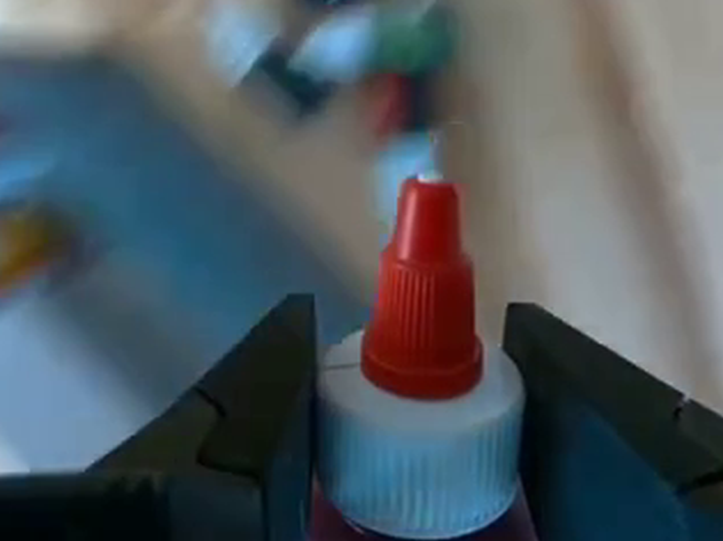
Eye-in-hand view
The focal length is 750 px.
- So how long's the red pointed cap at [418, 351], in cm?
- 2.4 cm.
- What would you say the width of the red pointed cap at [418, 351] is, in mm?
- 11 mm.
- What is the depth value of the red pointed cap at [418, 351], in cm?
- 8.4 cm.
